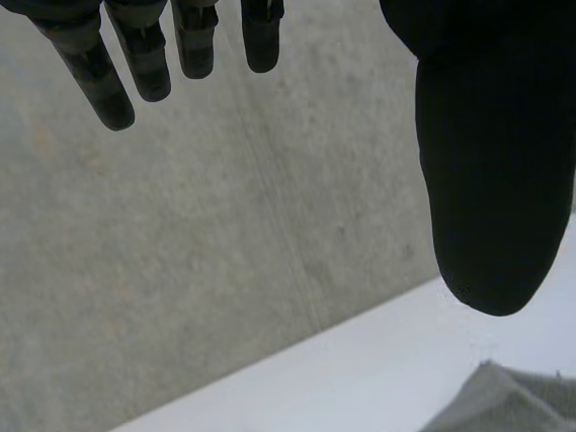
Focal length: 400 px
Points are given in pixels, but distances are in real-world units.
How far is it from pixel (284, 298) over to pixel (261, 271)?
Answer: 6.3 cm.
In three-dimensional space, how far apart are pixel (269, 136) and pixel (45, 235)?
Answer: 37.4 cm.
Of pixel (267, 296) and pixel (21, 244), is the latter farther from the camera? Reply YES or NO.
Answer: NO.
